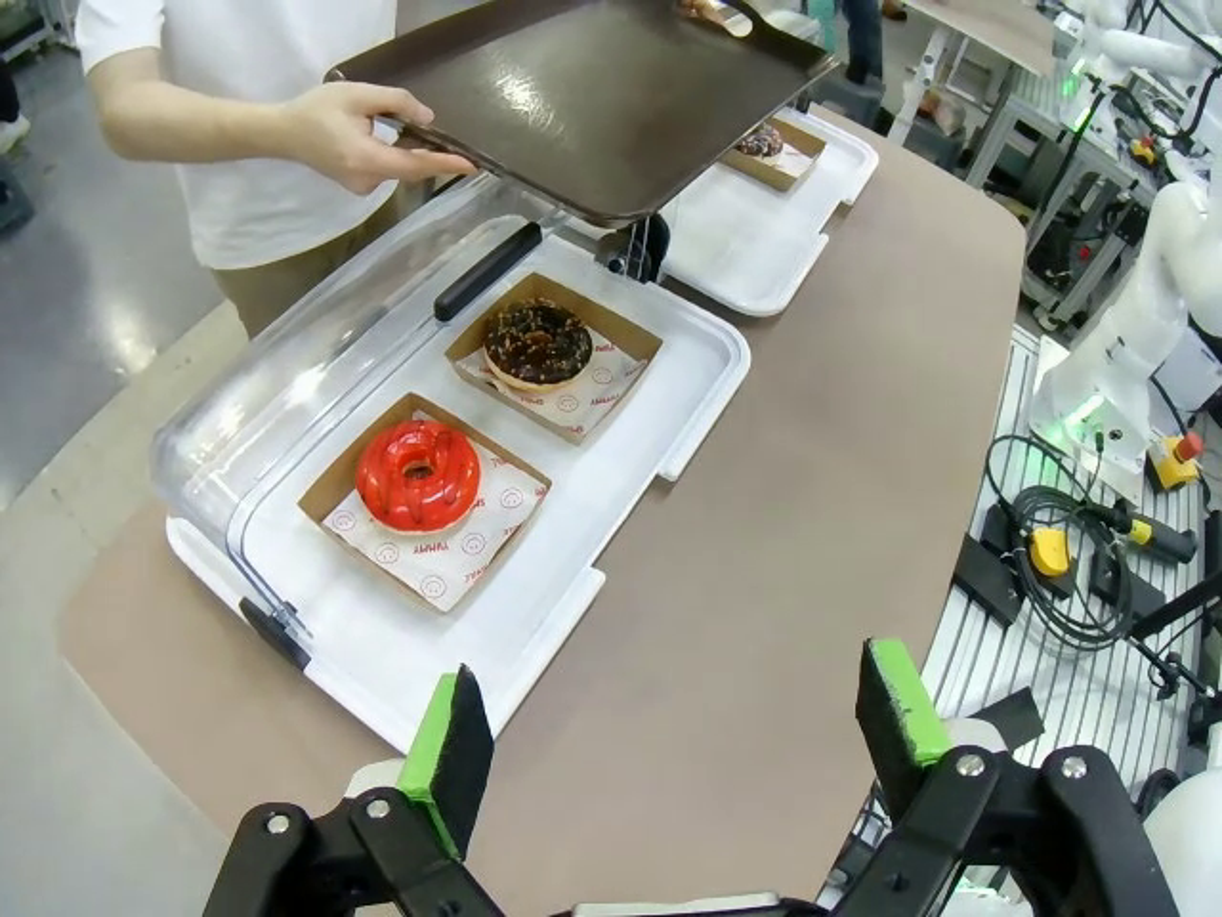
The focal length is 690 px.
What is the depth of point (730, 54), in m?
0.615
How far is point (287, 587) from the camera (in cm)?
46.1
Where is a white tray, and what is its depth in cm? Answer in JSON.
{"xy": [384, 648], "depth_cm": 45.2}
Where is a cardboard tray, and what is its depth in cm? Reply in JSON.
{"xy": [642, 344], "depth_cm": 60.6}
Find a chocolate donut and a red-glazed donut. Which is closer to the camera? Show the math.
Chocolate donut: pixel (537, 344), depth ≈ 57.6 cm
Red-glazed donut: pixel (417, 472), depth ≈ 49.7 cm
Compare the depths: 49.7 < 57.6
Closer to the camera: red-glazed donut
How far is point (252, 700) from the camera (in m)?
0.424
